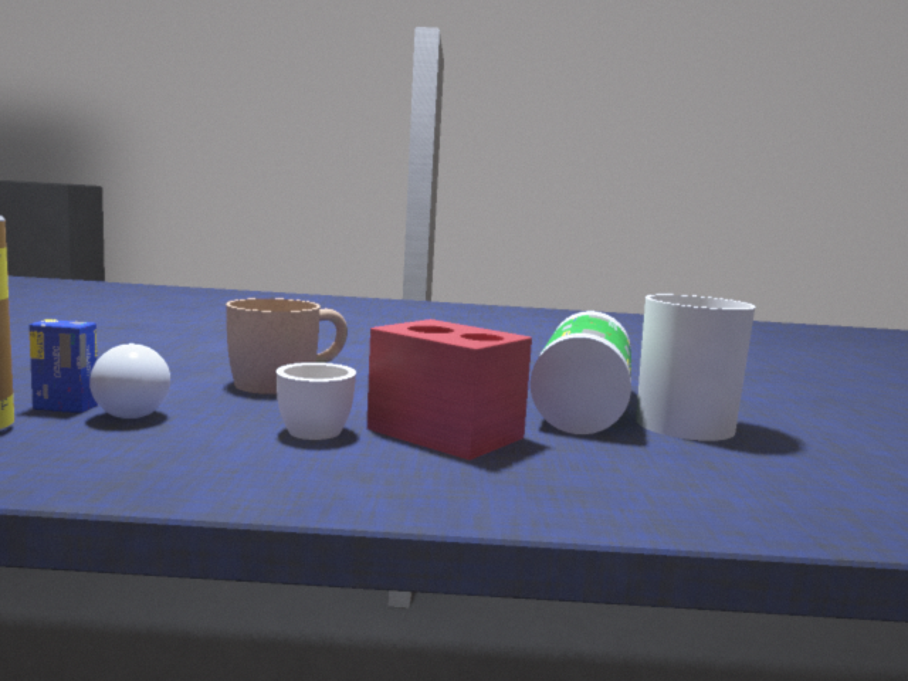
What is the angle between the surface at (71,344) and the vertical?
0°

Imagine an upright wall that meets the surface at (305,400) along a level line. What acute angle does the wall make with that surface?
5°

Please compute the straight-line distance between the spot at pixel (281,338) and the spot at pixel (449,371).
6.8 inches

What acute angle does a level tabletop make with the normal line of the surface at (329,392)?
2°

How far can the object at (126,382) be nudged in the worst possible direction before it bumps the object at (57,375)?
0.4 inches

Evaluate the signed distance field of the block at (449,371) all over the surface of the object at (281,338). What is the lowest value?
3.9 inches

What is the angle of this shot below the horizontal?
10°

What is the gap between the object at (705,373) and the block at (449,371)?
3.9 inches

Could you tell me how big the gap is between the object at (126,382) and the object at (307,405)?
3.0 inches

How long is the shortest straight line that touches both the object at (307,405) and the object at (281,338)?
2.8 inches

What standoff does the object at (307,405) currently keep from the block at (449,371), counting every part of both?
0.4 inches

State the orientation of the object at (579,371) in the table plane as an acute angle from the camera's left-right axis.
77°

